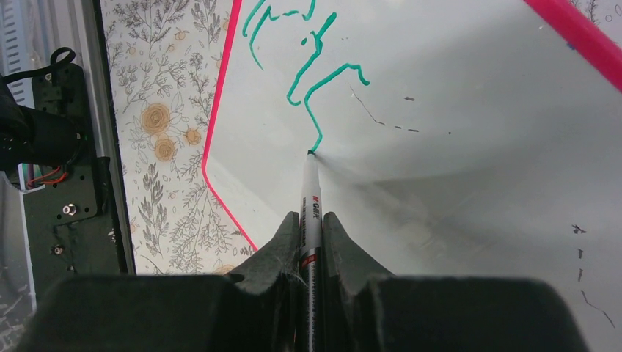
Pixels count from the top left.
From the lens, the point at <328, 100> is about 16.4 centimetres away.
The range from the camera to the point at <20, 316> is 39.4 centimetres.
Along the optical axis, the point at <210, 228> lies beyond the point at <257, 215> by 6.6 centimetres.
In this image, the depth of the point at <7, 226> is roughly 40.9 centimetres.
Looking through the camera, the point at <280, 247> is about 9.9 centimetres away.
